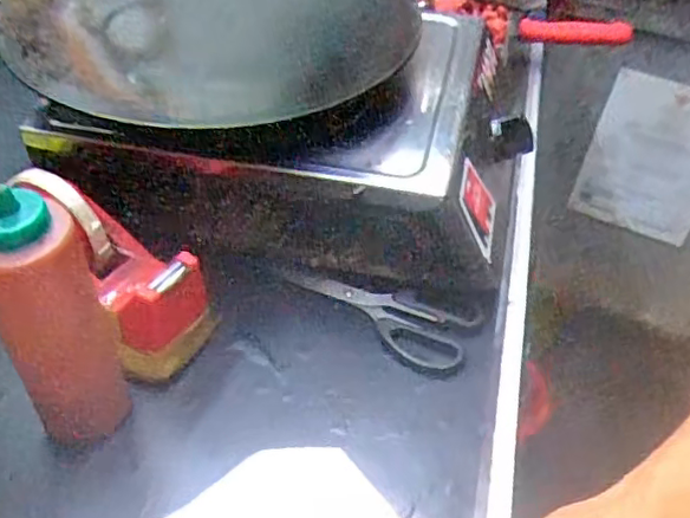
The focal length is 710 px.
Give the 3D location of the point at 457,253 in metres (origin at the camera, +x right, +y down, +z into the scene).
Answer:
(0.087, -0.004, 0.545)

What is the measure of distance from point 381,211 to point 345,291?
9.1 cm

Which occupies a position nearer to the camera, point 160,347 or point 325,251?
point 160,347

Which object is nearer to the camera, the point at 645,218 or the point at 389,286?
the point at 389,286

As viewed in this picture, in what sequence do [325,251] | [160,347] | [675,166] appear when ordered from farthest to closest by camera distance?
[675,166] → [325,251] → [160,347]

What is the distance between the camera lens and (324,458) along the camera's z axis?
46.8cm

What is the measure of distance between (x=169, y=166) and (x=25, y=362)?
179 millimetres

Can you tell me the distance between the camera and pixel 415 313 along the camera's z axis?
570mm

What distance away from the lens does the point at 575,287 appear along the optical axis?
1436 millimetres

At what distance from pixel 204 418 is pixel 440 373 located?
177 millimetres

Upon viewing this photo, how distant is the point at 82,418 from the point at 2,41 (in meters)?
0.312

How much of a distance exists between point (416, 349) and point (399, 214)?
0.106 metres

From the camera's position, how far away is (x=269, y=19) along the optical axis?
0.711 meters

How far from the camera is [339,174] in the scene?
0.511m

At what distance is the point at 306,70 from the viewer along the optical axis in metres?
0.780

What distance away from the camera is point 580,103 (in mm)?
1177

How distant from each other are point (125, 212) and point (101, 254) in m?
0.107

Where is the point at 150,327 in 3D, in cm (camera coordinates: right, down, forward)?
(-14.1, 4.9, 51.2)

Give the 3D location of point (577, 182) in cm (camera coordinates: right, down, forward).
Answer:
(42.8, -14.0, 130.4)

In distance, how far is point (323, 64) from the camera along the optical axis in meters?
0.777

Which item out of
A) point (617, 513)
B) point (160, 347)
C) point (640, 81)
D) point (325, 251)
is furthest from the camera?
point (640, 81)

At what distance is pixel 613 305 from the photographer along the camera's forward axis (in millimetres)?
1444
